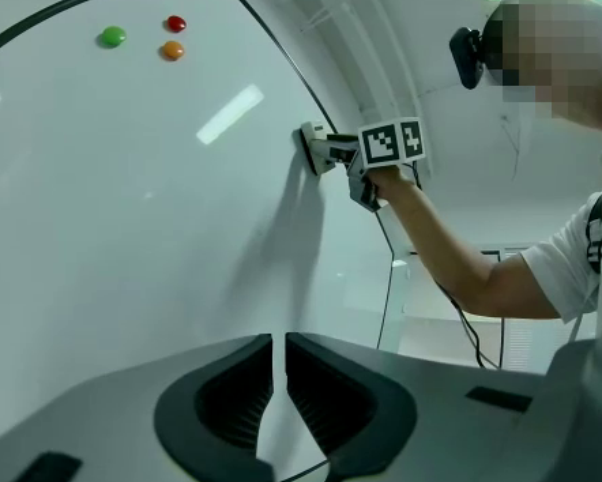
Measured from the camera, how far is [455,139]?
1.970 metres

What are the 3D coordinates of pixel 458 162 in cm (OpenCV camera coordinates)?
(197.1, -94.4, 219.0)

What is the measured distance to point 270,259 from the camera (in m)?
0.318

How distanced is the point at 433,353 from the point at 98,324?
148.35 inches

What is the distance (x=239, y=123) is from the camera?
277mm

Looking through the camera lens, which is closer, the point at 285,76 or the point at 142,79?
the point at 142,79

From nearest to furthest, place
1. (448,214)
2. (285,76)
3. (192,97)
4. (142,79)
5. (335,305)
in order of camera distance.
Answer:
(142,79)
(192,97)
(285,76)
(335,305)
(448,214)

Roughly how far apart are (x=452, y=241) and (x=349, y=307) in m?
0.328

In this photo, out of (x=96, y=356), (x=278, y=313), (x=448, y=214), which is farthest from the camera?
(x=448, y=214)

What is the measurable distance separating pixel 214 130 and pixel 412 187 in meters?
0.324

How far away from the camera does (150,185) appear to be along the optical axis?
17.7 centimetres

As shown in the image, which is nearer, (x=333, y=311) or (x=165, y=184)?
(x=165, y=184)

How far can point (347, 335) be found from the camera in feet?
1.815

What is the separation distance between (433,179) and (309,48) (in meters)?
2.070

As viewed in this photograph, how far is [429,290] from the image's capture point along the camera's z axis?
3098 millimetres

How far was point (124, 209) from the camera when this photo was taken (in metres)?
0.156

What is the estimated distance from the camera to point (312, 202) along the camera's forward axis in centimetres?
42.7

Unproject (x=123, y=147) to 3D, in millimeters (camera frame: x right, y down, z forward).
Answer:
(-178, -96, 152)

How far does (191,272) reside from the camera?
0.213m

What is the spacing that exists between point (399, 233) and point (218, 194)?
2.303 meters

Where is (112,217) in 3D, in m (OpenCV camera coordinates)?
(-0.177, -0.022, 0.147)

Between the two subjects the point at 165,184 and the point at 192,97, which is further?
the point at 192,97

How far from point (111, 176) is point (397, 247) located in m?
2.002
